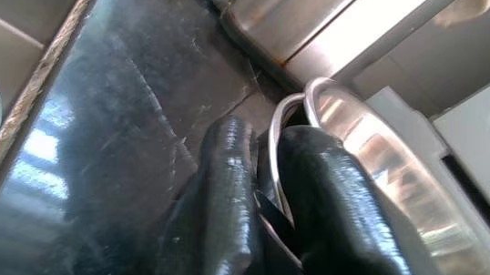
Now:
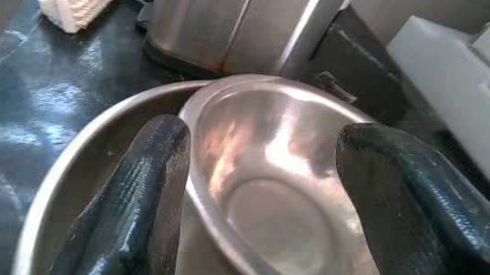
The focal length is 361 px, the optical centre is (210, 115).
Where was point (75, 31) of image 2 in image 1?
out of view
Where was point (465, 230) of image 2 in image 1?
on the gripper
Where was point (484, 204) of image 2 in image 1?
on the gripper
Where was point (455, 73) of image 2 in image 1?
[416, 139]
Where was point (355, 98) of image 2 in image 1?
hidden
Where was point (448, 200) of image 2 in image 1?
on the gripper
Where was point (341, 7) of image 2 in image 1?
[388, 50]
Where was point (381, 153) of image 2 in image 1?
on the gripper
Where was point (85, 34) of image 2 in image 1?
out of view
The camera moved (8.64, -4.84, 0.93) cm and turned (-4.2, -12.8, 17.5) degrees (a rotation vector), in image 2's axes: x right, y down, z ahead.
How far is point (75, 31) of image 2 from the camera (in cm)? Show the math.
Match in image 1: out of view, so can't triangulate
Depth by eye ≈ 23.3 cm
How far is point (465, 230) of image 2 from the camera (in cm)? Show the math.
Match in image 1: it moves with the camera, so can't triangulate
Depth by eye ≈ 5.6 cm
